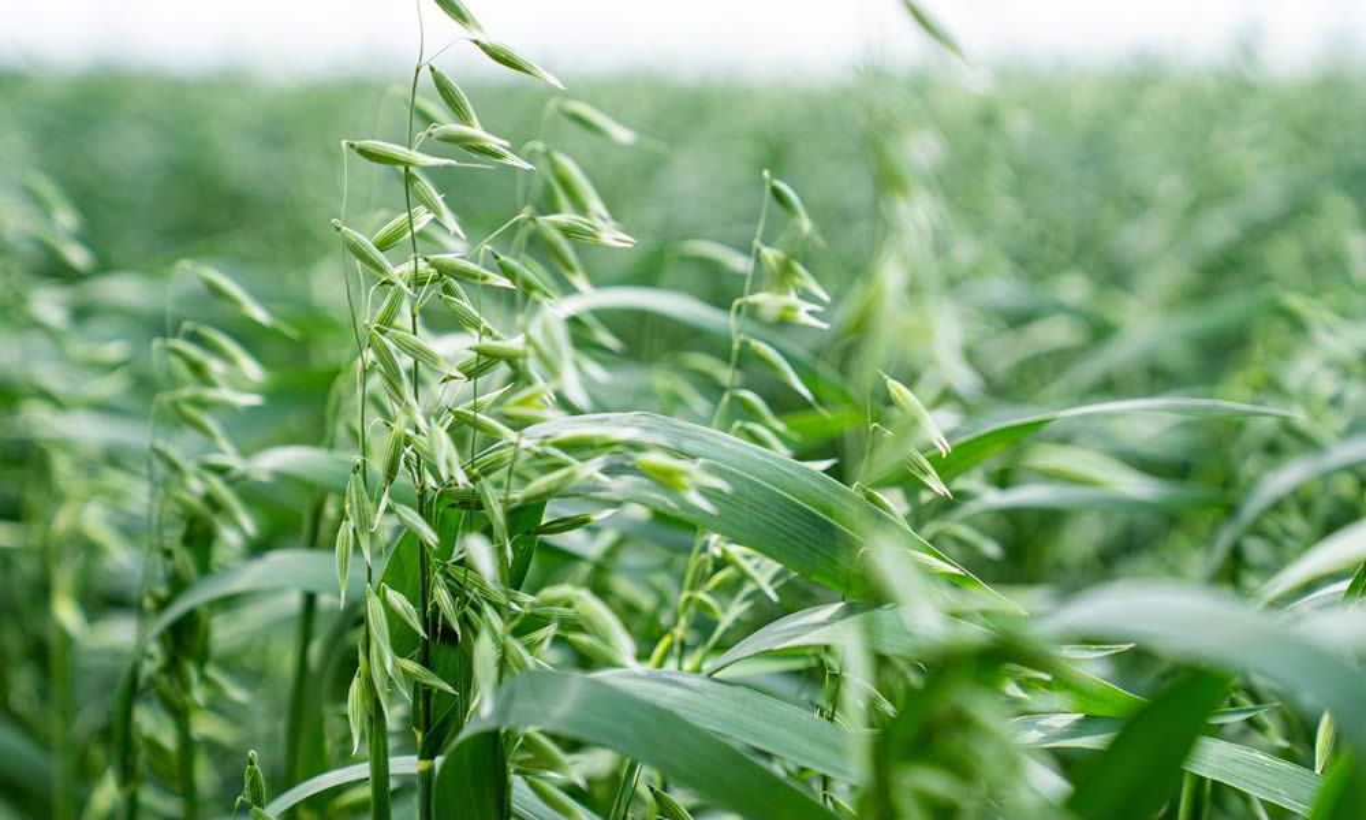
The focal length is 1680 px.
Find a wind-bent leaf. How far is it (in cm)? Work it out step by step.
Position in the image: (757, 499)
Edges: (536, 425), (982, 585)
Size in pixels = √((982 − 536)² + (585 − 425)²) = 474 px
Real size ≈ 9.6 cm
Distance from the camera = focal length × real size / size in pixels = 1680 × 9.6 / 474 = 34.0 cm
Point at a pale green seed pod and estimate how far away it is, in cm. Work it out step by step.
Position in the image: (395, 155)
Edges: (342, 144), (458, 164)
Size in pixels = √((458 − 342)² + (164 − 144)²) = 118 px
Real size ≈ 2.3 cm
Distance from the camera = focal length × real size / size in pixels = 1680 × 2.3 / 118 = 32.7 cm
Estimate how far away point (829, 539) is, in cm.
33.9
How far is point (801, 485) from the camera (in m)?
0.340
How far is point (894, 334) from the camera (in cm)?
25.3
